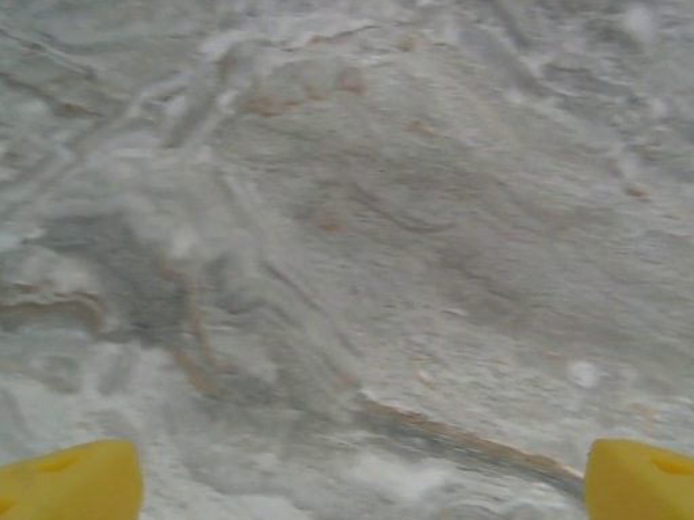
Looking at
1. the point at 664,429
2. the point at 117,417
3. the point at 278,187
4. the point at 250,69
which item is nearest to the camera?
the point at 664,429

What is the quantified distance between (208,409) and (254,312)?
0.04 metres

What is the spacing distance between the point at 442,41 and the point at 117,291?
0.19 metres

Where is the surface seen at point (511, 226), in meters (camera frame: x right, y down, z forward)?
(0.071, -0.014, 0.228)

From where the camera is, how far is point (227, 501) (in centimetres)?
20.4

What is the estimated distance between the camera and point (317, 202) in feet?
0.79

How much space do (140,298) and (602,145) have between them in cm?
21.6

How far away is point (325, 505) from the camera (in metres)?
0.20

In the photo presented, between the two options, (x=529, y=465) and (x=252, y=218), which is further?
(x=252, y=218)

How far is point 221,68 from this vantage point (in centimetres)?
26.9

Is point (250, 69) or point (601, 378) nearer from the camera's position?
point (601, 378)

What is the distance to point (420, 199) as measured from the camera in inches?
9.29

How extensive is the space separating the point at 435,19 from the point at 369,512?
0.23 meters

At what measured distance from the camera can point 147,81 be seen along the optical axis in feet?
0.89

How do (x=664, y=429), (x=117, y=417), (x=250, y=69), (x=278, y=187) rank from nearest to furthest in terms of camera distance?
(x=664, y=429), (x=117, y=417), (x=278, y=187), (x=250, y=69)

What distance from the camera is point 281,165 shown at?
248 millimetres

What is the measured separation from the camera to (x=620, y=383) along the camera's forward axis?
20.3 centimetres

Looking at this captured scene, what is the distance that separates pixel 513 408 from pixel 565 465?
0.03 m

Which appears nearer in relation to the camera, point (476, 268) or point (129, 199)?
point (476, 268)

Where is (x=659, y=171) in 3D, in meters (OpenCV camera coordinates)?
(0.136, -0.039, 0.229)

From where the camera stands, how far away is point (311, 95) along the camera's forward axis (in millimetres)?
259

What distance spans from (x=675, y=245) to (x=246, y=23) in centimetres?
23.0

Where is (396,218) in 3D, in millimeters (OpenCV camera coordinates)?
(22, -18, 234)
